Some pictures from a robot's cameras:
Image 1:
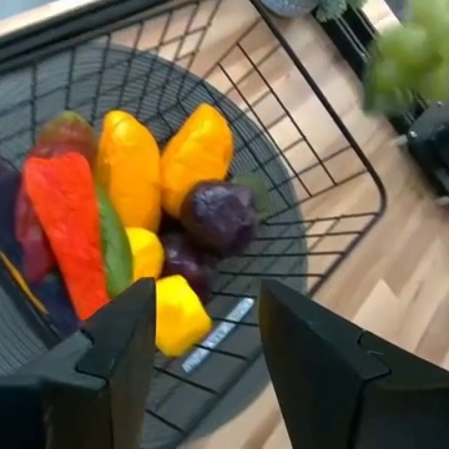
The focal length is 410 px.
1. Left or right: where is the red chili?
left
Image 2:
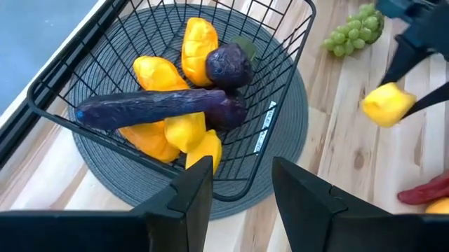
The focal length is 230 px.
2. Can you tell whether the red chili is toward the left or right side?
right
